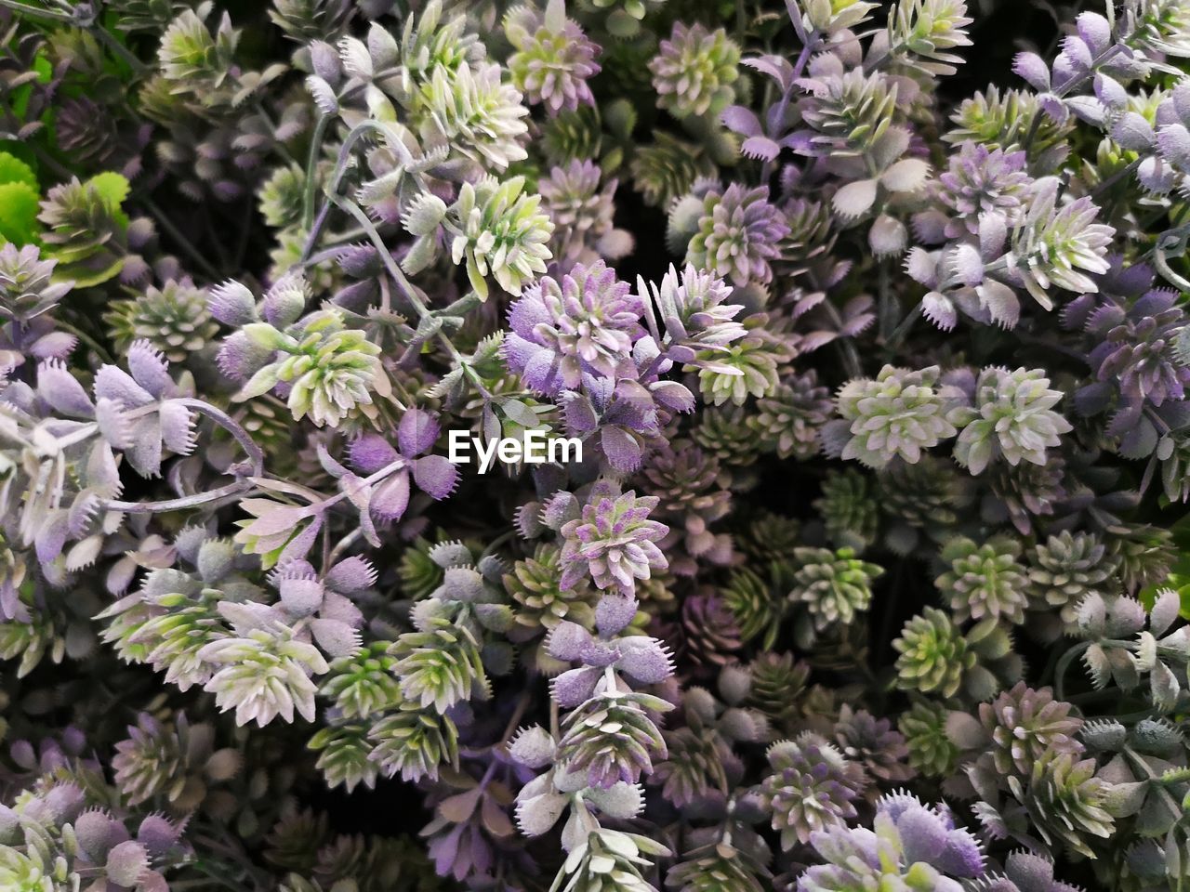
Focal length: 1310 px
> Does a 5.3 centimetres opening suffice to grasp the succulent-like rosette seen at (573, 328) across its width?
yes
